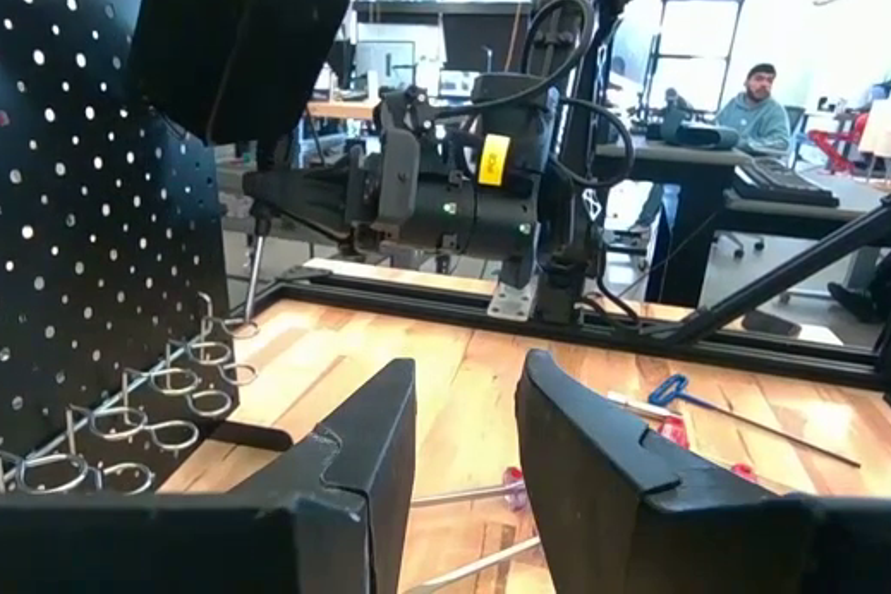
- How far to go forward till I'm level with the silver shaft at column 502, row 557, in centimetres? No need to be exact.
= 18
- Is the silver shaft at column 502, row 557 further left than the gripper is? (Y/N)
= N
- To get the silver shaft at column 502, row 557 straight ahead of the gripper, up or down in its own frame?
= down
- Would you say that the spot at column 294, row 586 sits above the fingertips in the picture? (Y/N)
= N
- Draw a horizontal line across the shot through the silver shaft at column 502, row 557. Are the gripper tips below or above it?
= above
